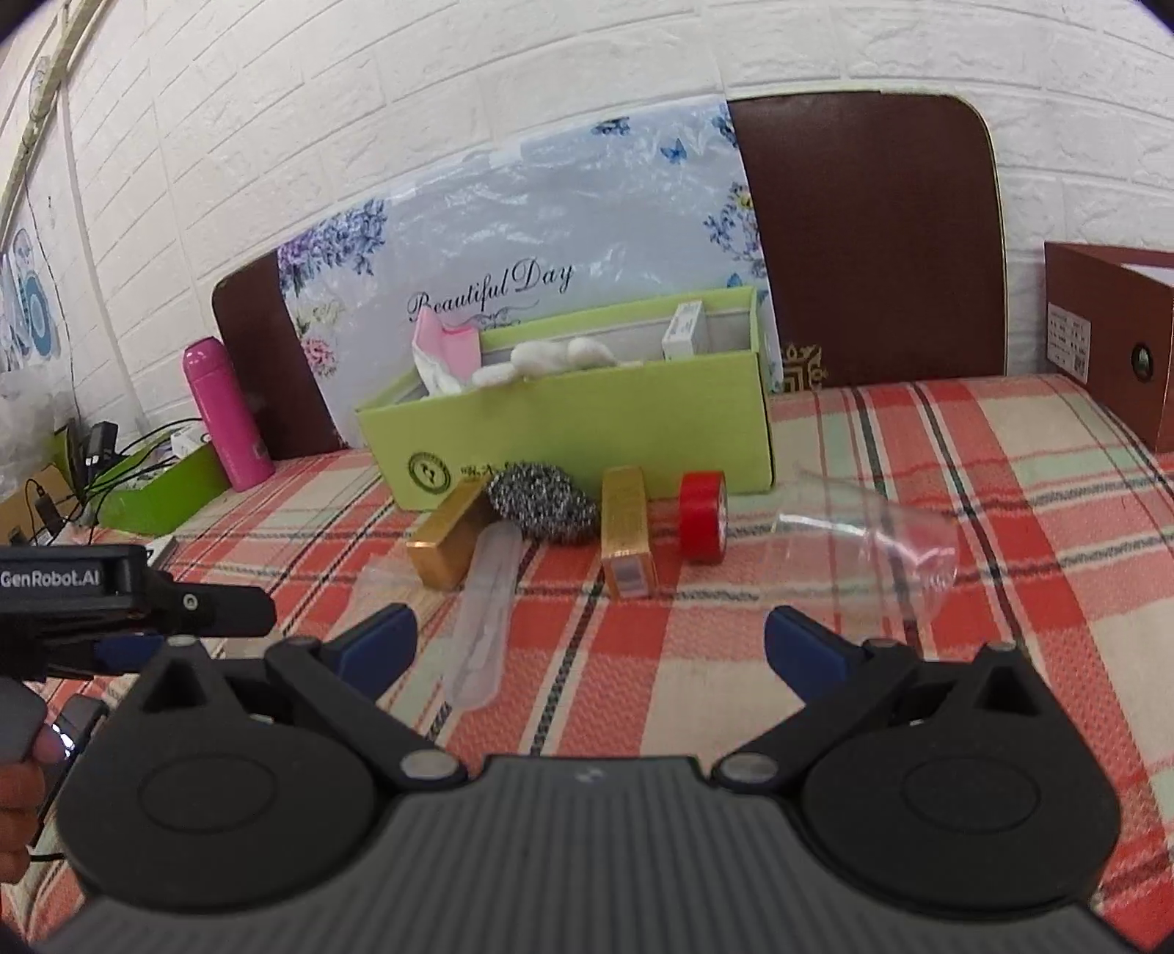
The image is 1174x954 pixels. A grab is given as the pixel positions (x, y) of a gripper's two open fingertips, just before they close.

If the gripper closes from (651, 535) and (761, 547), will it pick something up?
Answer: Yes

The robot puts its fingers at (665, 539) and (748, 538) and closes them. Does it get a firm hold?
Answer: Yes

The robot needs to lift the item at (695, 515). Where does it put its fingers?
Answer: [[668, 535], [746, 534]]

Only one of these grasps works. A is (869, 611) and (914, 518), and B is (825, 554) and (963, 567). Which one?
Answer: A

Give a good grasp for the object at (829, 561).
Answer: [[769, 558], [964, 577]]

